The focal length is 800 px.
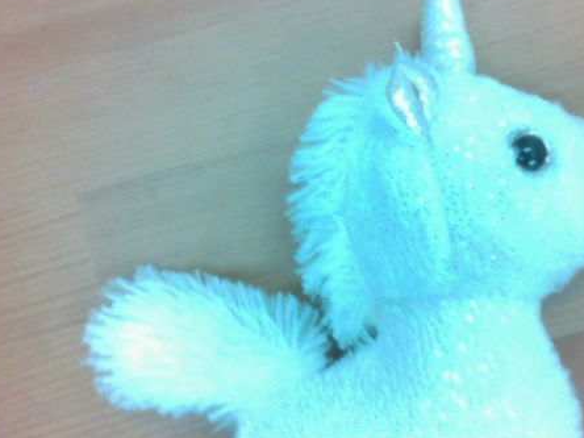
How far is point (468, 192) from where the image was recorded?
213mm

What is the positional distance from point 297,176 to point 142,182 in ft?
0.204

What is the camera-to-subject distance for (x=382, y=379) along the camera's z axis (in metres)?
0.218

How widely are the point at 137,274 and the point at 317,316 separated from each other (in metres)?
0.065

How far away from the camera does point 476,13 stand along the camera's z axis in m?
0.267

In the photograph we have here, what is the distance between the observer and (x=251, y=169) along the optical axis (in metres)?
0.272

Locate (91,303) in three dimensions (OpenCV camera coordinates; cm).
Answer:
(-6.7, 2.8, 27.7)

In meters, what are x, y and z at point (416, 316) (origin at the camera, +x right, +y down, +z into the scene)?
(0.034, 0.027, 0.220)

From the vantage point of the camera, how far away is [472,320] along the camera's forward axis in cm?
21.6

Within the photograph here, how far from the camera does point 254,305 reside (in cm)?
24.8

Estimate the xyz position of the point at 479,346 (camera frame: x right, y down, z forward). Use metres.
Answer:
(0.051, 0.035, 0.214)

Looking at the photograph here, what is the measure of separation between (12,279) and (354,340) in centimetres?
12.1

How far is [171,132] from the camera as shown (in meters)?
0.274

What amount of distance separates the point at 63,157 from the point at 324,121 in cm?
9.4

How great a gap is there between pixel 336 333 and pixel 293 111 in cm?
7.9

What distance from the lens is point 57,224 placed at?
0.909ft

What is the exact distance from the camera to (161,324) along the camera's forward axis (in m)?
0.247

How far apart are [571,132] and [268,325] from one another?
0.106 m
